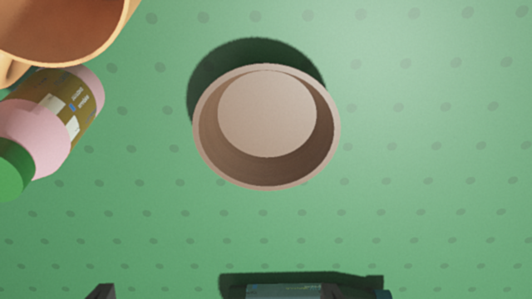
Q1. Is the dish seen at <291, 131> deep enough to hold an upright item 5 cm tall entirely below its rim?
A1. No

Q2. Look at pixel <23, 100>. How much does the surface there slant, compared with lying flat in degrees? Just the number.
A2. 89

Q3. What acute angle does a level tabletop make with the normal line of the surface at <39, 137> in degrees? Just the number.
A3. 26

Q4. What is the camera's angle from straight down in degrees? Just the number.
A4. 34

